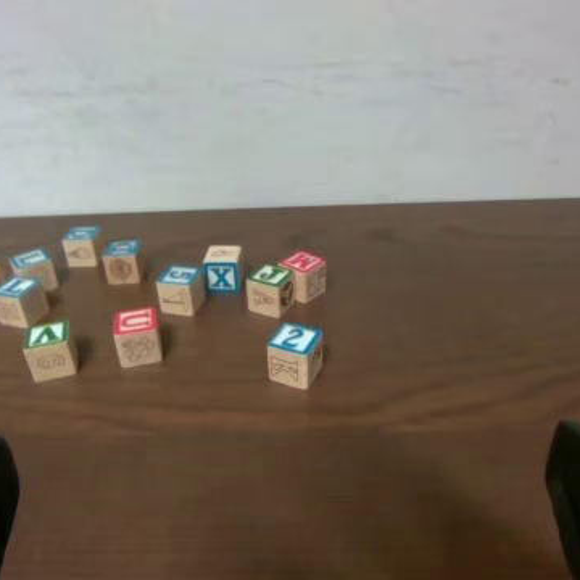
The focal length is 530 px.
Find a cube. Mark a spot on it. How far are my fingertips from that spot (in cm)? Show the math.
Where the fingertips would meet: at (269, 479), depth ≈ 9.5 cm
Cube: at (295, 345), depth ≈ 34.4 cm
Ahead = object depth − fingertip depth = 34.4 − 9.5 = 24.9 cm
Right of the fingertips ≈ 1.7 cm
Down from the fingertips ≈ 0.3 cm
Straight-line distance = √(ahead² + right² + down²) = √(24.9² + 1.7² + 0.3²) = 25.0 cm
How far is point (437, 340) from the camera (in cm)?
39.3
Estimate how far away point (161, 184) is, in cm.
61.2
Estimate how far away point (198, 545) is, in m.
0.261
